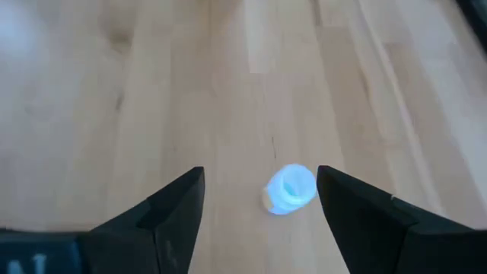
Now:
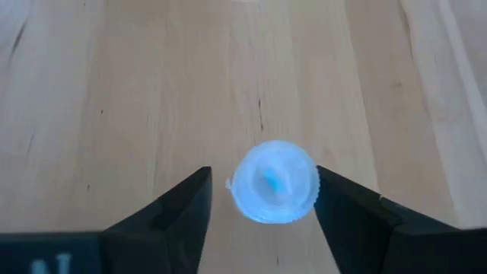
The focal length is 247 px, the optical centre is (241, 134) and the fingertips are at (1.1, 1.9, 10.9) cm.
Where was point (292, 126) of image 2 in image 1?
[294, 154]
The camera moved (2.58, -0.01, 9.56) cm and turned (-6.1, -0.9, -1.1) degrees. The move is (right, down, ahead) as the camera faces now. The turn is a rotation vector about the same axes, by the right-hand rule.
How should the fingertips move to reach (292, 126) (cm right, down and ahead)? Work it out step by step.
Match in image 1: (294, 154)
Lens distortion: small
With the camera's turn undone = (294, 154) rotated by (6.1, 0.9, 1.1) degrees = (298, 129)
Shift in x = 298 - 292 = 6 px, too small to triangulate
Depth by eye ≈ 16.4 cm
Right of the camera = (x - centre x) * depth / focal length = (292 - 241) * 16.4 / 247 = 3.4 cm
Down from the camera = (y - centre y) * depth / focal length = (126 - 134) * 16.4 / 247 = -0.5 cm
From the fingertips = (right, down, depth) - fingertips = (3.4, -0.5, 16.4) - (1.1, 1.9, 10.9) = (2.3, -2.4, 5.5) cm
If I closed now, would that point be between the fingertips? no
